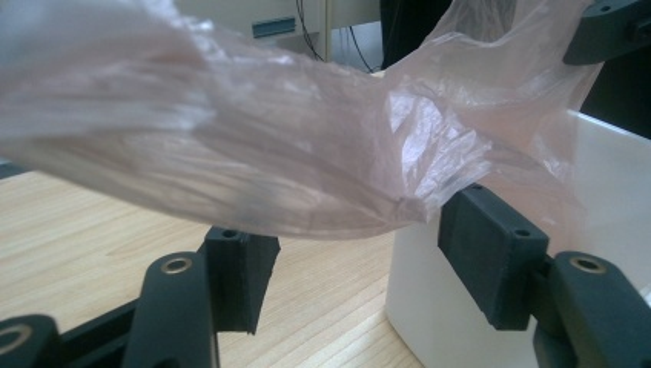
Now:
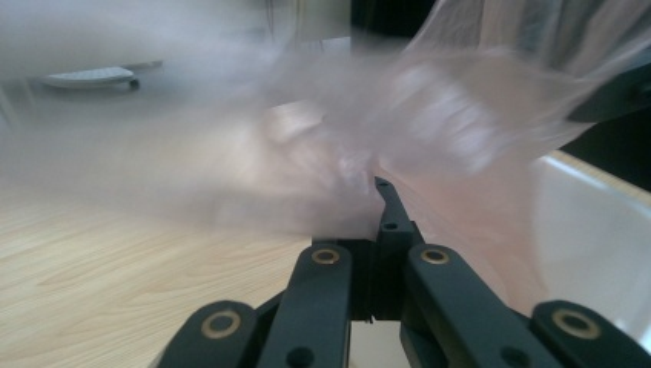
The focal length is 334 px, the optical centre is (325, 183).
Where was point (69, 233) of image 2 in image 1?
[129, 211]
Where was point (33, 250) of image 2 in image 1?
[100, 225]
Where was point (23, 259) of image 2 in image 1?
[93, 233]
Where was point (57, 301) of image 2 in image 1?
[124, 268]
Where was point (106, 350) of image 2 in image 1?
hidden
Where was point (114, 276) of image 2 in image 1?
[170, 248]
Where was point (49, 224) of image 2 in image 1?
[112, 203]
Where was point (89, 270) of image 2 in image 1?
[149, 242]
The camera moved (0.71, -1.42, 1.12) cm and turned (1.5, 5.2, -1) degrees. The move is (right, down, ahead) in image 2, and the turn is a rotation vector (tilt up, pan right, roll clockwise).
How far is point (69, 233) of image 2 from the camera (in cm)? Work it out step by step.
Same point in image 1: (129, 211)
Lens distortion: small
Without the rotation = (129, 211) rotated by (-1.5, -5.2, 1) degrees = (85, 218)
Shift in x = 85 - 69 = 16 px
Pixels from centre = 85 - 325 = -240 px
Depth = (focal length * move right - pixels from centre * move ahead) / shift = (334 * 0.71 - (-240) * 1.12) / 16 = (237.14 - (-268.8)) / 16 = 505.94 / 16 = 31.6 cm
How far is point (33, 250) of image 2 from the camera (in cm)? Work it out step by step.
Same point in image 1: (100, 225)
Lens distortion: small
Without the rotation = (100, 225) rotated by (-1.5, -5.2, 1) degrees = (51, 233)
Shift in x = 51 - 33 = 18 px
Pixels from centre = 51 - 325 = -274 px
Depth = (focal length * move right - pixels from centre * move ahead) / shift = (334 * 0.71 - (-274) * 1.12) / 18 = (237.14 - (-306.88)) / 18 = 544.02 / 18 = 30.2 cm
